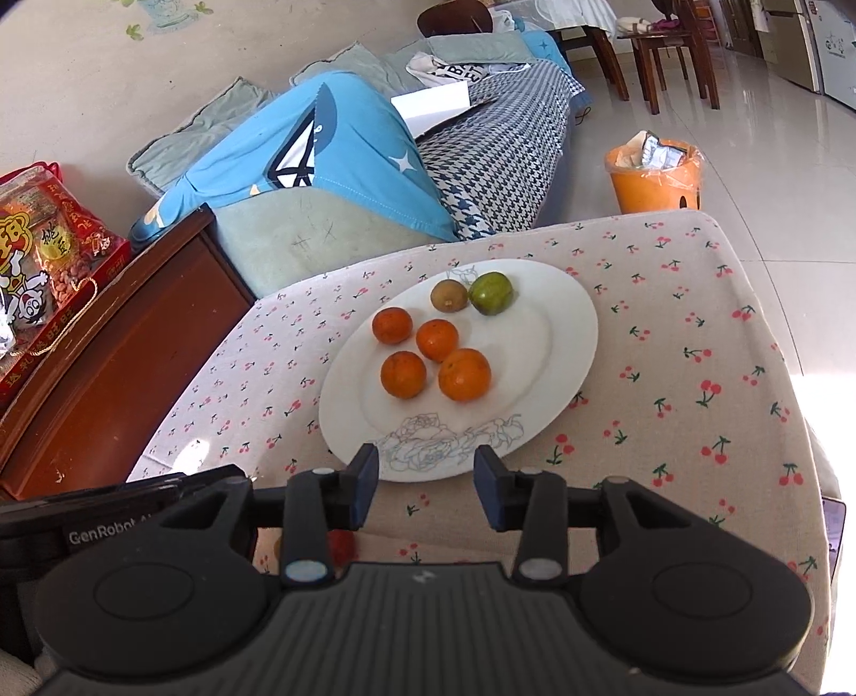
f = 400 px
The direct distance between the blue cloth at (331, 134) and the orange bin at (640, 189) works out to 53.5 centimetres.
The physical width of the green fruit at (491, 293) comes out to 3.2 centimetres.
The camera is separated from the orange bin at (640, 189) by 58.1 centimetres.
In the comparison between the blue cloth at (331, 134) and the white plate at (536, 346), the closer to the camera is the white plate.
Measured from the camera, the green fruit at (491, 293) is 28.3 centimetres away.
